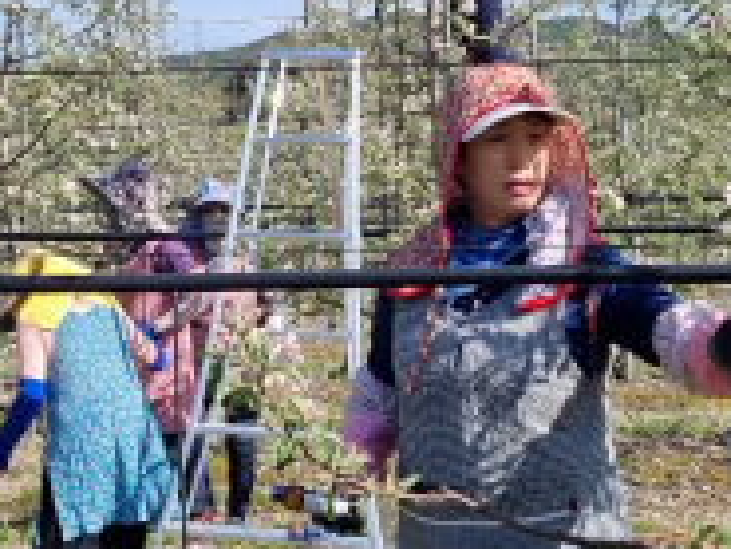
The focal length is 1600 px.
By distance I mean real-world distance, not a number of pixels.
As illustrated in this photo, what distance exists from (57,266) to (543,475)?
2.42 m

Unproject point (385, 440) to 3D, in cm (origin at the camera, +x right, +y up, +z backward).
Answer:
(3, -28, -272)

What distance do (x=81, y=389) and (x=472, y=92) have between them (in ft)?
8.44

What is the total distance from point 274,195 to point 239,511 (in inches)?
296

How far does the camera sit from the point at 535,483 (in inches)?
99.3

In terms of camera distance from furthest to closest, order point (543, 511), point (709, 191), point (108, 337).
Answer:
point (709, 191), point (108, 337), point (543, 511)

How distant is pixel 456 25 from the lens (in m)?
6.03

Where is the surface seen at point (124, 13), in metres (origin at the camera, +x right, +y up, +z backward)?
(-2.01, 2.17, -13.14)

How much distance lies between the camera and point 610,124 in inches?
657

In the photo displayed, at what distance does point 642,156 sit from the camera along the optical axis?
13718 mm

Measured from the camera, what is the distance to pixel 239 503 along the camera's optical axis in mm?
7094

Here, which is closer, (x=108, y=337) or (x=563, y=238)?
(x=563, y=238)

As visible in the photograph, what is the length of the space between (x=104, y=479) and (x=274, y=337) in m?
0.72

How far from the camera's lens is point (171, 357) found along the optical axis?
6597mm

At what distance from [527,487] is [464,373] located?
200 millimetres

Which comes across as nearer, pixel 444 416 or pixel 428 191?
pixel 444 416

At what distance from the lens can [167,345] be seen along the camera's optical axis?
21.6ft

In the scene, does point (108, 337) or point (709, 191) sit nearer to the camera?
point (108, 337)

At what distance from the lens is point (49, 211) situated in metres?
9.67

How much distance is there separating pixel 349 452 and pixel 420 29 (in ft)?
18.3

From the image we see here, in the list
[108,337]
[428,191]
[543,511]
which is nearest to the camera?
[543,511]

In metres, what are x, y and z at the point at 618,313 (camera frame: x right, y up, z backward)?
(0.37, -0.06, -2.44)

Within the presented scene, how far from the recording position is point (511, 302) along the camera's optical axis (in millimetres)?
2520
